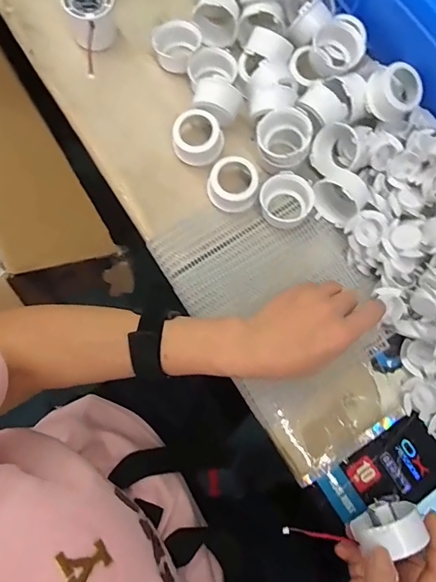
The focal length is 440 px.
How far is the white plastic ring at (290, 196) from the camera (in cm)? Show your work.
Edges: (286, 171), (286, 229)
True span ~ 6.1 cm
Span in pixels = 229 - 171 = 58 px
Distance = focal length * true span / span in pixels = 440 * 6.1 / 58 = 46.3 cm
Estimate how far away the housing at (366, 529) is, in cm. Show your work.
Edges: (282, 532), (428, 532)
True span ~ 11.7 cm
Span in pixels = 428 - 282 = 146 px
Distance = focal length * true span / span in pixels = 440 * 11.7 / 146 = 35.3 cm
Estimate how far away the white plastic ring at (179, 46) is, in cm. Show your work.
Edges: (176, 19), (176, 74)
True span ~ 6.2 cm
Span in pixels = 74 - 19 = 55 px
Distance = focal length * true span / span in pixels = 440 * 6.2 / 55 = 49.6 cm
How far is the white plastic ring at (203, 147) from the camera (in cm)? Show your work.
Edges: (197, 108), (197, 167)
True span ~ 6.2 cm
Span in pixels = 167 - 108 = 59 px
Distance = focal length * true span / span in pixels = 440 * 6.2 / 59 = 46.2 cm
